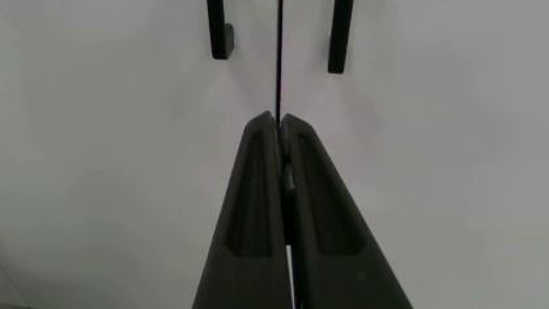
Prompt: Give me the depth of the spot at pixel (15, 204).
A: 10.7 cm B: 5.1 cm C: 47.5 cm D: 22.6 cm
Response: C: 47.5 cm

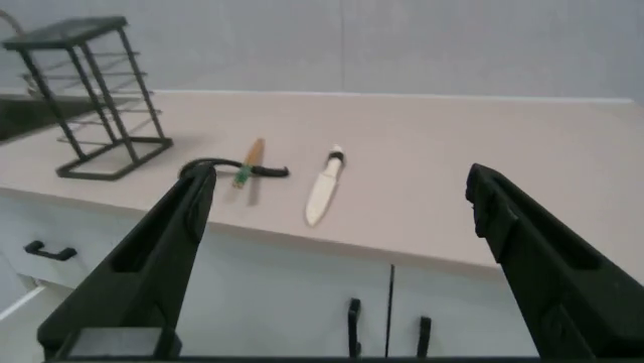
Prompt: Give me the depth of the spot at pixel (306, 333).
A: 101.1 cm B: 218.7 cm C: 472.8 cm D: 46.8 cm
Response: D: 46.8 cm

